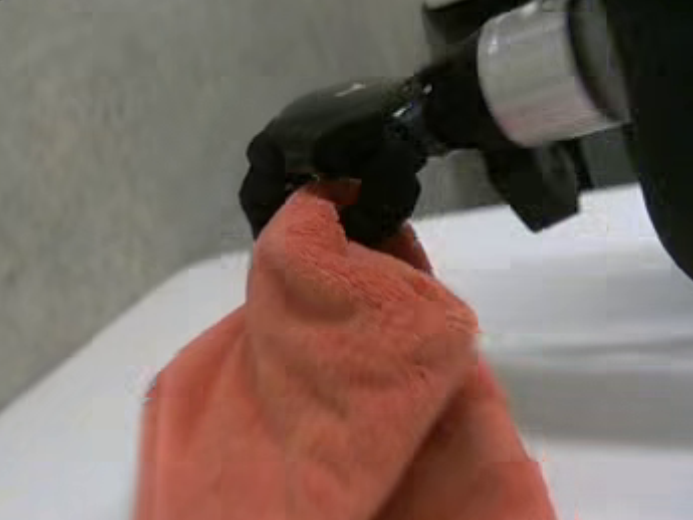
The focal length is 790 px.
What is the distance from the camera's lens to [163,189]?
3.189 feet

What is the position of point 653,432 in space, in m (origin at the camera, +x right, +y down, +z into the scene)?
(0.154, 0.086, 0.418)

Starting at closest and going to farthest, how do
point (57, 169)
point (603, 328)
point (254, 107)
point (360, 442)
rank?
point (360, 442) → point (603, 328) → point (57, 169) → point (254, 107)

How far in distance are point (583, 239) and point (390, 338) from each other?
35.2 centimetres

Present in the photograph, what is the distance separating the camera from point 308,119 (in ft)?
1.317

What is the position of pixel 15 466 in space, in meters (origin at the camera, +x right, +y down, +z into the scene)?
(-0.265, 0.165, 0.629)

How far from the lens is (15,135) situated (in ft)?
2.594

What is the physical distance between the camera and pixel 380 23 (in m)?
1.540

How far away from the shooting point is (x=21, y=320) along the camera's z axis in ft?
2.564

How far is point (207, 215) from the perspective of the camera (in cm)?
103.9

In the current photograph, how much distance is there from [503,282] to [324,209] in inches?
11.52

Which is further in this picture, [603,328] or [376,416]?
[603,328]

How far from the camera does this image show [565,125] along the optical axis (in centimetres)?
34.3

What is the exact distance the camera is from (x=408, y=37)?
1.643m

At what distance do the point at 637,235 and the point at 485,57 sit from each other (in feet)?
1.062

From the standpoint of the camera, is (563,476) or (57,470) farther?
(57,470)

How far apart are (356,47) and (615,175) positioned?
0.685 meters

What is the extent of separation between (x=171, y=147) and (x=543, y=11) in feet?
2.396

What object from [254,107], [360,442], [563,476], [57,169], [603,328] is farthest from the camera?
[254,107]

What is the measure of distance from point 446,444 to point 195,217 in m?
0.703

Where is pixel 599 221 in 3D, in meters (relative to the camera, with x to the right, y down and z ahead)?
(0.207, -0.033, 0.665)

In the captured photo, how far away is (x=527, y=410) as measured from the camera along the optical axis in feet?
1.532
